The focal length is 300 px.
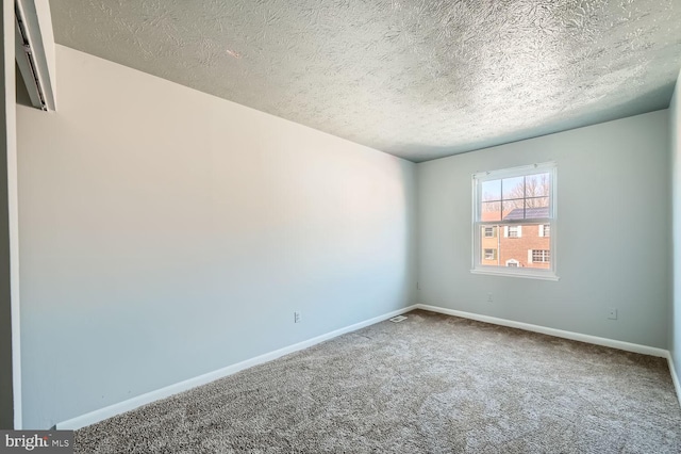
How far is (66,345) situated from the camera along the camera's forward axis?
195cm

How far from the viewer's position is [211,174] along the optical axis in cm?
263

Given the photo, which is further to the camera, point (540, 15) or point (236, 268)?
point (236, 268)

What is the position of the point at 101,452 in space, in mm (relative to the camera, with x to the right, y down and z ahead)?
(-1384, 1304, 1747)

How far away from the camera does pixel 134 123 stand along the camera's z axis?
88.3 inches

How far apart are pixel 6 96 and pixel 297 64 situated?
5.88 ft

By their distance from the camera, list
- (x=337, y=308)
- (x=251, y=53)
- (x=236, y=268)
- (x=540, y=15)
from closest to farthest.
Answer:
(x=540, y=15) < (x=251, y=53) < (x=236, y=268) < (x=337, y=308)

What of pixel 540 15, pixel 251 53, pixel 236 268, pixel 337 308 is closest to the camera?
pixel 540 15

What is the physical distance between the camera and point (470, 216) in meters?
4.46

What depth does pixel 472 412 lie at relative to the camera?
2129 millimetres

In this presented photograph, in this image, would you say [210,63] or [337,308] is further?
[337,308]

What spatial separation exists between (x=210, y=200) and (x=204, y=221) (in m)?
0.18

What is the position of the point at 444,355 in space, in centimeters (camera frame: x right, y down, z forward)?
(107, 133, 312)

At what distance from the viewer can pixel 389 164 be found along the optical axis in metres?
4.62

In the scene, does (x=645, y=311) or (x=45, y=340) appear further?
(x=645, y=311)

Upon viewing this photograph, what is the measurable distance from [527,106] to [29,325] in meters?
4.21

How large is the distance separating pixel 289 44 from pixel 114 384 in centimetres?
262

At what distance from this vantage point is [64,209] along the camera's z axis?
196cm

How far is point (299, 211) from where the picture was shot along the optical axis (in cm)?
335

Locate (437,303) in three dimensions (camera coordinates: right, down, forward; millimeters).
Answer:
(1560, 1219, 4832)

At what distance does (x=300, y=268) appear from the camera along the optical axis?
131 inches

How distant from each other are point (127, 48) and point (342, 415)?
287 centimetres

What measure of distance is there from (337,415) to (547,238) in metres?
3.35
